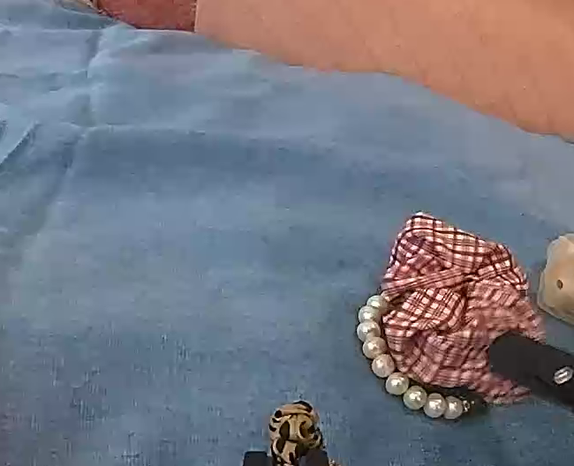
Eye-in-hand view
less depth (pixel <319, 172> vs pixel <124, 389>): pixel <124, 389>
pixel <272, 313> distance from lens: 21.7 cm
pixel <281, 326> camera range: 21.3 cm
